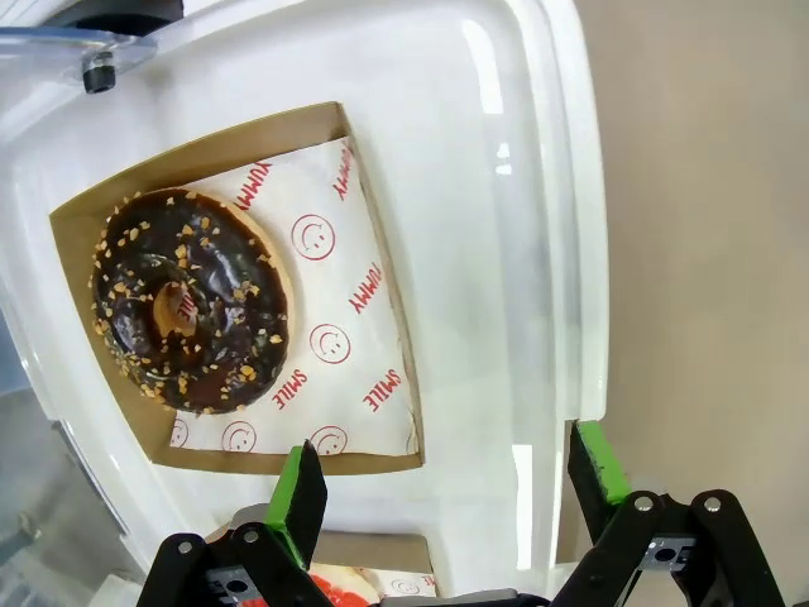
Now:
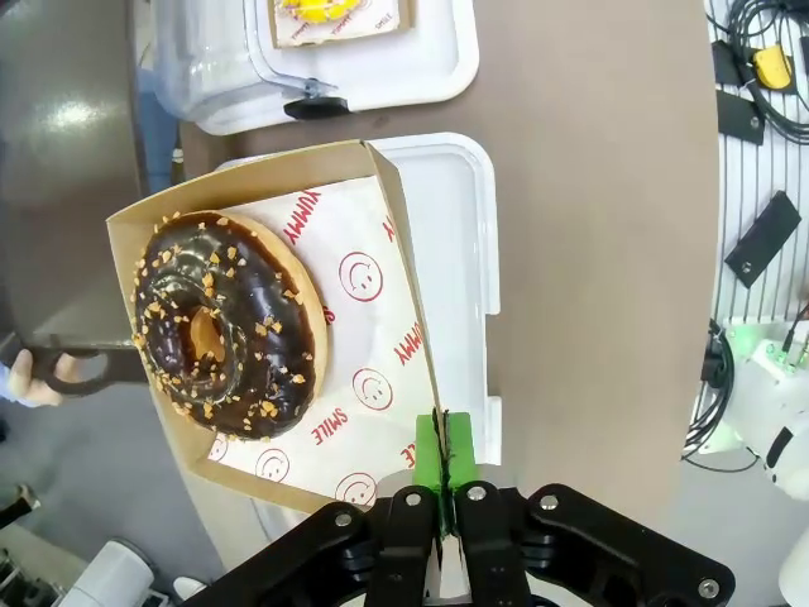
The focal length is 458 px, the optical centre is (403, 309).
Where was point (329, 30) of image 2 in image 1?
out of view
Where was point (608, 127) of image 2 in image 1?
out of view
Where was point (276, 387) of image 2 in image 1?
moved
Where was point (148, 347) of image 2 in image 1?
moved
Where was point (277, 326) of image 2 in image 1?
moved
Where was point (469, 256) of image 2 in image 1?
[517, 270]
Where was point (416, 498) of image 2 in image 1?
on the gripper
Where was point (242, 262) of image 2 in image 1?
moved
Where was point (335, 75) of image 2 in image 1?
out of view
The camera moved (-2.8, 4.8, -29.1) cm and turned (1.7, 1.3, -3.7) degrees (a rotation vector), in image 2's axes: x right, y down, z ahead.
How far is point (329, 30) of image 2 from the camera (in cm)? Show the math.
Same point in image 1: out of view, so can't triangulate
Depth ≈ 38.9 cm
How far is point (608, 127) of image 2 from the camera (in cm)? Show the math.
Same point in image 1: out of view, so can't triangulate
Depth ≈ 39.7 cm
